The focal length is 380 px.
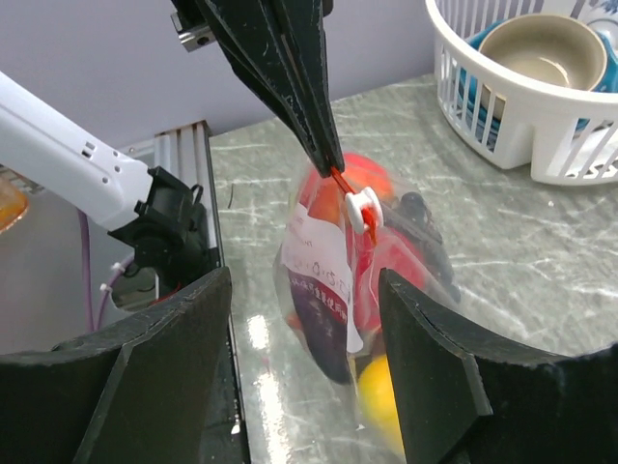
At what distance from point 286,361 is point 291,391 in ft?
0.110

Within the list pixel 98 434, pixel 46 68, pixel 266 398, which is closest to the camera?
pixel 98 434

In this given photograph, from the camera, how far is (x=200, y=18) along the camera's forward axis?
6.70 inches

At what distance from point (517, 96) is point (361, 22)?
0.322 metres

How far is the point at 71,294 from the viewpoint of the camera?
1.683 feet

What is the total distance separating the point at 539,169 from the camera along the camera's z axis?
18.70 inches

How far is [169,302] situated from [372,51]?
664 millimetres

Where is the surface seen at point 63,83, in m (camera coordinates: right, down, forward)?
(-0.386, -0.223, 0.573)

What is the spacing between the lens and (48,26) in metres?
0.511

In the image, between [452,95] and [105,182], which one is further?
[452,95]

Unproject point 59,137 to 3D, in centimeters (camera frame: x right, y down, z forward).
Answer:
(-21.9, -7.9, 32.0)

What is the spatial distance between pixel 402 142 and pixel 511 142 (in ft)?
0.531

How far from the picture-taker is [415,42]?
0.670m

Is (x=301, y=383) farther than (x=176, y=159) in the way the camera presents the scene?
No

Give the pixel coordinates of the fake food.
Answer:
[325, 324]

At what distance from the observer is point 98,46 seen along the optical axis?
54.7cm

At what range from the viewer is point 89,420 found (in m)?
0.061

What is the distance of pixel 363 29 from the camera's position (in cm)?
62.9
